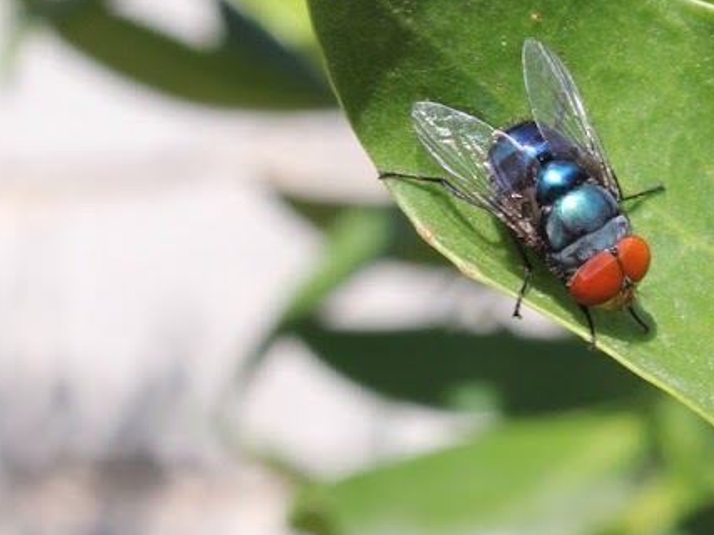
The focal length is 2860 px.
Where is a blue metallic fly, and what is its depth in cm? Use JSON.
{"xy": [544, 188], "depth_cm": 10.5}
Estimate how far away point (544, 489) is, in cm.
13.9
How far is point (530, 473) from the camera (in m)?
0.14
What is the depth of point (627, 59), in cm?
8.2
